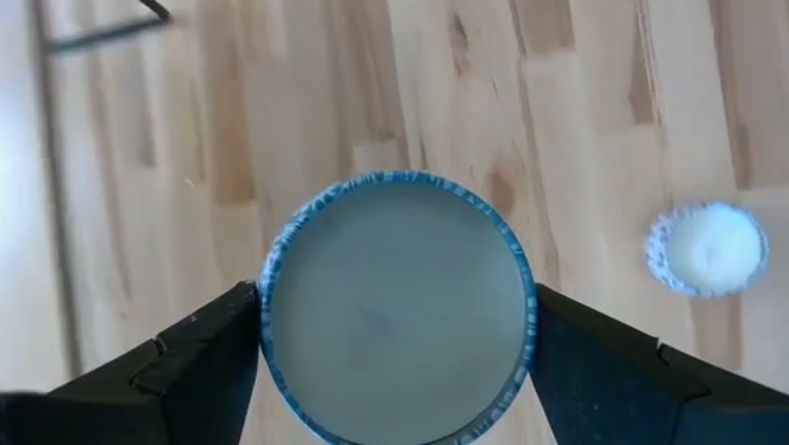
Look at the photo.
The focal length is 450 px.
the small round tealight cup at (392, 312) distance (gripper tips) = 0.4 in.
